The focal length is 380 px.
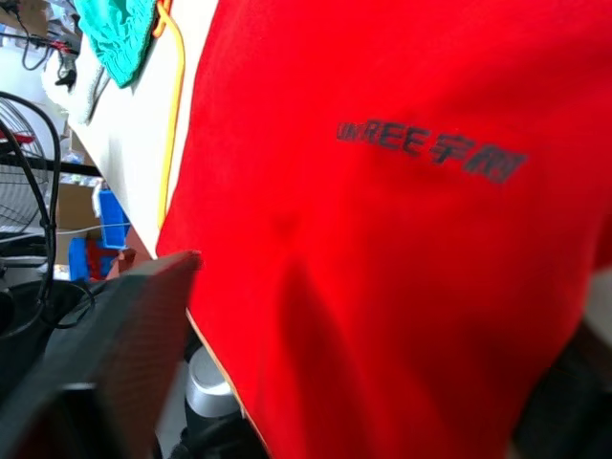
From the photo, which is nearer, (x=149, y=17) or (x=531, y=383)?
(x=531, y=383)

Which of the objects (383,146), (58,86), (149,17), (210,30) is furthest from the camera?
(58,86)

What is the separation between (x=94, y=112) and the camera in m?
0.52

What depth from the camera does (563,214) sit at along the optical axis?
3.00 inches

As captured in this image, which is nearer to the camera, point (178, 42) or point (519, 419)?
point (519, 419)

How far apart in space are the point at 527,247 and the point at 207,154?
16.3 cm

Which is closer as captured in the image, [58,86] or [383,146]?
[383,146]

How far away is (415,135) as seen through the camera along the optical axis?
0.10m

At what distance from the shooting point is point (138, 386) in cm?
6.5

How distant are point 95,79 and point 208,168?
0.40m

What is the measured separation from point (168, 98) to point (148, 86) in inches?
2.33

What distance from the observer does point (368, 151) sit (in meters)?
0.11

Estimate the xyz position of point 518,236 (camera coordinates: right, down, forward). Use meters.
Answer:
(0.044, 0.002, 0.079)

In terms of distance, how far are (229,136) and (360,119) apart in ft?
0.29

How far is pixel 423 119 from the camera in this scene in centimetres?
9.9

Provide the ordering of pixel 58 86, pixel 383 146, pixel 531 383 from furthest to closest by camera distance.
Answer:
pixel 58 86 > pixel 383 146 > pixel 531 383

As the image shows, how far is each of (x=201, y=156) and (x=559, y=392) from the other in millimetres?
185

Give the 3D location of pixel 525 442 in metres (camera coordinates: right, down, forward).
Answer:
(0.040, 0.040, 0.068)

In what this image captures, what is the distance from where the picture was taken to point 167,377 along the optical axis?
0.252 ft

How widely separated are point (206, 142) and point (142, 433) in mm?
161

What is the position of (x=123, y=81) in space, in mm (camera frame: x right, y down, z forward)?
(-179, -142, 365)

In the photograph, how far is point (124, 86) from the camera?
0.38 metres

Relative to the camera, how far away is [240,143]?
0.18 metres
